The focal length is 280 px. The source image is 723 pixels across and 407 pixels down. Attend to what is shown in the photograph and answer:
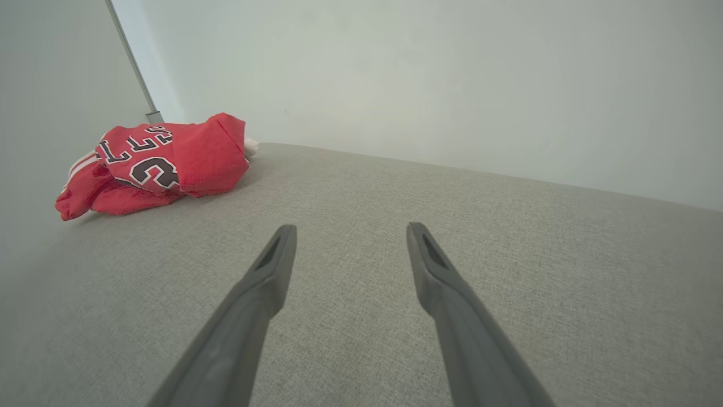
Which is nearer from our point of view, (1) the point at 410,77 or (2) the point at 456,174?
(2) the point at 456,174

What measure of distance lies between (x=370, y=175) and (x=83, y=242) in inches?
14.78

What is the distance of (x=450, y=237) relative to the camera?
24.3 cm

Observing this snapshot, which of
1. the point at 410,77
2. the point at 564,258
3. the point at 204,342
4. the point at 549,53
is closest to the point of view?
the point at 204,342

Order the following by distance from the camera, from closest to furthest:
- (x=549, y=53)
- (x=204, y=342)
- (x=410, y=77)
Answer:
(x=204, y=342)
(x=549, y=53)
(x=410, y=77)

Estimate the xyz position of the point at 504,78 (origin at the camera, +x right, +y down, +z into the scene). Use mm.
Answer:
(228, -239, 441)

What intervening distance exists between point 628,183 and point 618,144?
6.5 centimetres

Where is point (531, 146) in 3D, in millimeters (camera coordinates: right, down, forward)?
(286, -135, 468)

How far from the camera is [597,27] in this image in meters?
0.353

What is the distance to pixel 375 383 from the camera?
15.4 centimetres

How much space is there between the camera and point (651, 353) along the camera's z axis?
5.66 inches

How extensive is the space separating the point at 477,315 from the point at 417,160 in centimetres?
55.1

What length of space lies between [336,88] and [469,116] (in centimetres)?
29.8

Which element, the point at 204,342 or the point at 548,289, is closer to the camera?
the point at 204,342

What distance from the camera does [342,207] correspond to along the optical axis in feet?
0.990

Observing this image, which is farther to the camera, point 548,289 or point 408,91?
point 408,91

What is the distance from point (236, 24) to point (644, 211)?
871 mm

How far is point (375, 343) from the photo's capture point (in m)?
0.171

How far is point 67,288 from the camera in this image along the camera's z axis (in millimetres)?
269

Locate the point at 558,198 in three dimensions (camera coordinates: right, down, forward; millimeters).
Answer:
(202, -28, 283)

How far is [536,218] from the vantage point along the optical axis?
0.835ft

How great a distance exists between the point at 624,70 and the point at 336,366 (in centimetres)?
51.6

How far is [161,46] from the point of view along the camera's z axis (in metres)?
0.863
